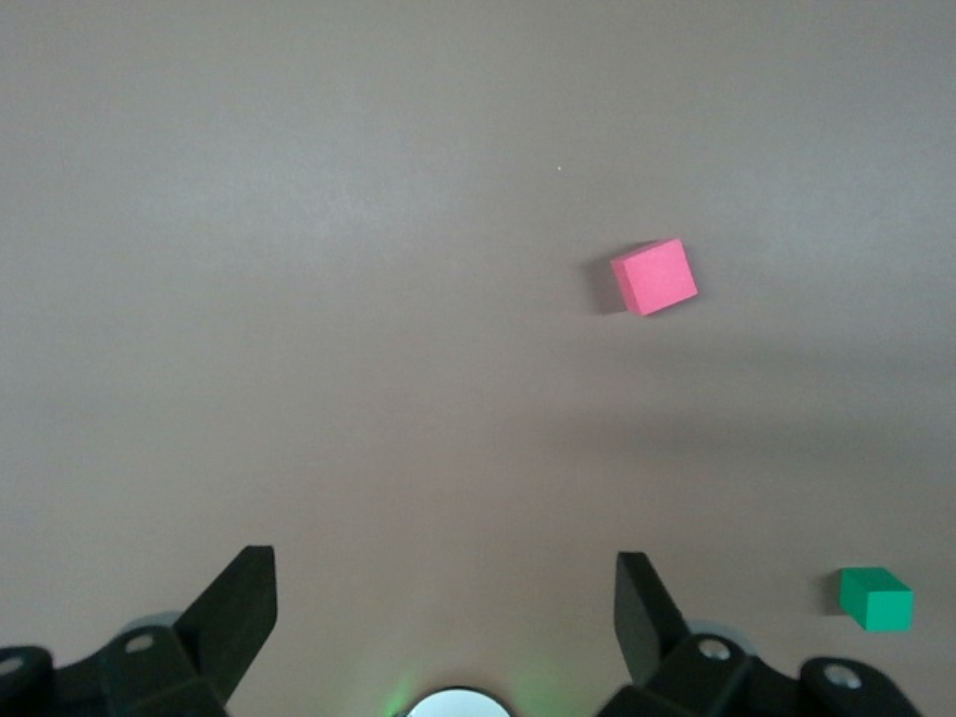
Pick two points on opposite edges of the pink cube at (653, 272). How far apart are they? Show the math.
Actual size ≈ 6.2 cm
Endpoints: (644, 247), (665, 306)
Size in the image = √((665 - 644)² + (306 - 247)²) = 63 px
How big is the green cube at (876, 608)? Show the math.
Actual size ≈ 6.9 cm
Endpoints: (876, 568), (876, 631)
Size in the image = 631 - 568 = 63 px
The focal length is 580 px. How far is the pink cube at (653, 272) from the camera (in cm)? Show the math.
Distance = focal length · actual size / size in the image = 580 · 6.2 / 63 = 57.1 cm
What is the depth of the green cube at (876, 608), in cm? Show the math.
Distance = focal length · actual size / size in the image = 580 · 6.9 / 63 = 63.5 cm
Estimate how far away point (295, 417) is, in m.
0.662
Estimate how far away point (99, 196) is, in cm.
62.1
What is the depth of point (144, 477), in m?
0.680
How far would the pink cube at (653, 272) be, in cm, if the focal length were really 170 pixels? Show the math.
Distance = focal length · actual size / size in the image = 170 · 6.2 / 63 = 16.7 cm
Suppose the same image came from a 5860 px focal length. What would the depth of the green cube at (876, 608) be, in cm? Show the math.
Distance = focal length · actual size / size in the image = 5860 · 6.9 / 63 = 641.8 cm
